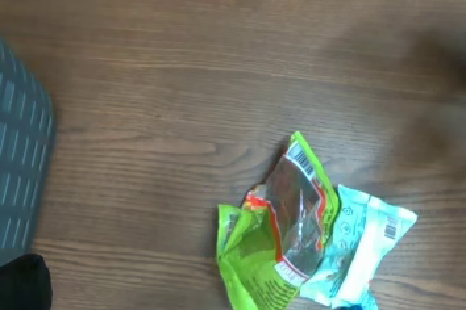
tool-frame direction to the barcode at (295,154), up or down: down
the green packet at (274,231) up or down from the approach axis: down
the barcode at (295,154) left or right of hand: right
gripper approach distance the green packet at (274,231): 10 inches
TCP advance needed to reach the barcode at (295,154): 12 inches
